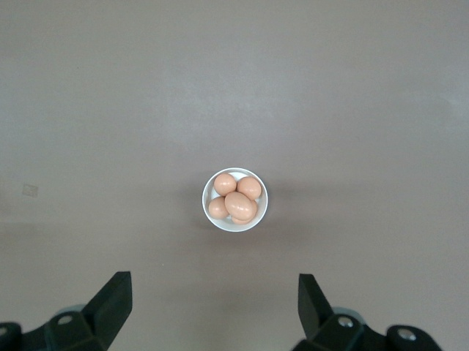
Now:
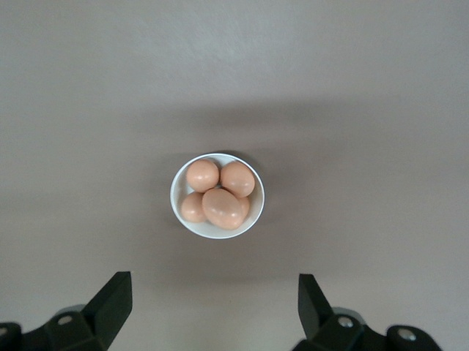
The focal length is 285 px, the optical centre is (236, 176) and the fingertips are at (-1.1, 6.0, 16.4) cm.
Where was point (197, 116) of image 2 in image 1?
[223, 145]
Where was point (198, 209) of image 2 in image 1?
[221, 206]
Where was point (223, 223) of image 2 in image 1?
[238, 217]
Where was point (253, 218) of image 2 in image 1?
[258, 217]
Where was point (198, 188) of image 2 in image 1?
[222, 191]
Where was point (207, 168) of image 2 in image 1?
[229, 178]
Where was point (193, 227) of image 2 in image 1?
[216, 221]
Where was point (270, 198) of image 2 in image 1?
[272, 207]
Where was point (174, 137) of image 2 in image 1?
[206, 159]
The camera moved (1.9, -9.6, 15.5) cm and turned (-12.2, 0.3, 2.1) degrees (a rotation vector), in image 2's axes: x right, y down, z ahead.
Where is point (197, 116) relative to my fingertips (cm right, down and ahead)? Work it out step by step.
In image 1: (223, 145)
Lens distortion: small
Without the rotation = (223, 145) rotated by (12.2, -0.3, -2.1) degrees = (219, 82)
Shift in y = 82 − 116 = -34 px
Pixels from centre = 82 − 176 = -94 px
Depth = (focal length × move down − pixels from centre × move ahead) / shift = (285 × (-9.6) − (-94) × 15.5) / (-34) = (-2736 − (-1457)) / (-34) = -1279 / (-34) = 37.6 cm
Right of the camera = (x − centre x) × depth / focal length = (197 − 236) × 37.6 / 285 = -5.1 cm
Down from the camera = (y − centre y) × depth / focal length = (116 − 176) × 37.6 / 285 = -7.9 cm
Offset = (right, down, depth) − fingertips = (-5.1, -7.9, 37.6) − (-1.1, 6.0, 16.4) = (-4.0, -13.9, 21.2) cm
If I closed now, would that point be between the fingertips? no
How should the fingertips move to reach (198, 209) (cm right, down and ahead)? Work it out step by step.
In image 1: (221, 206)
Lens distortion: small
Without the rotation = (221, 206) rotated by (12.2, -0.3, -2.1) degrees = (219, 146)
Shift in y = 146 − 209 = -63 px
Pixels from centre = 146 − 176 = -30 px
Depth = (focal length × move down − pixels from centre × move ahead) / shift = (285 × (-9.6) − (-30) × 15.5) / (-63) = (-2736 − (-465)) / (-63) = -2271 / (-63) = 36.0 cm
Right of the camera = (x − centre x) × depth / focal length = (198 − 236) × 36.0 / 285 = -4.8 cm
Down from the camera = (y − centre y) × depth / focal length = (209 − 176) × 36.0 / 285 = 4.2 cm
Offset = (right, down, depth) − fingertips = (-4.8, 4.2, 36.0) − (-1.1, 6.0, 16.4) = (-3.7, -1.8, 19.6) cm
If I closed now, would that point be between the fingertips? no
